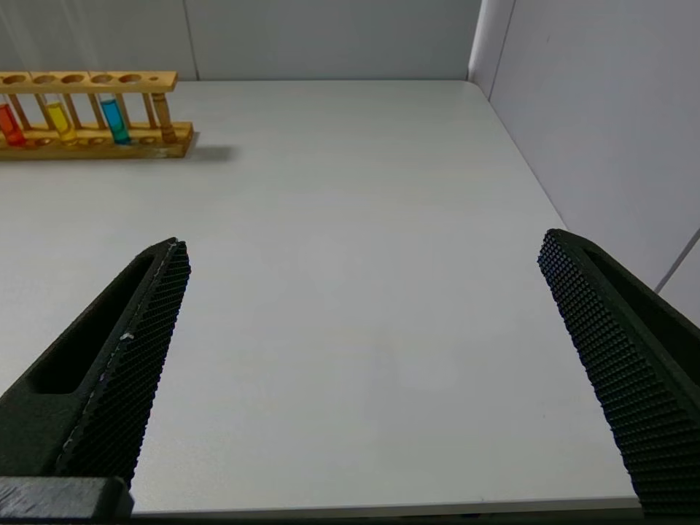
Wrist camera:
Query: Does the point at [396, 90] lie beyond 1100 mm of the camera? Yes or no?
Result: no
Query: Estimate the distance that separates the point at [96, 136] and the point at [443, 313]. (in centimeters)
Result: about 45.6 cm
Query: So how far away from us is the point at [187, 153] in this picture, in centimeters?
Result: about 57.4 cm
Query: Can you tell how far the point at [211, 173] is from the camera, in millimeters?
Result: about 540 mm
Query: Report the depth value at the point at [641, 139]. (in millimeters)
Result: about 413 mm
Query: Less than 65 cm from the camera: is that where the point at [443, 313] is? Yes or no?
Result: yes
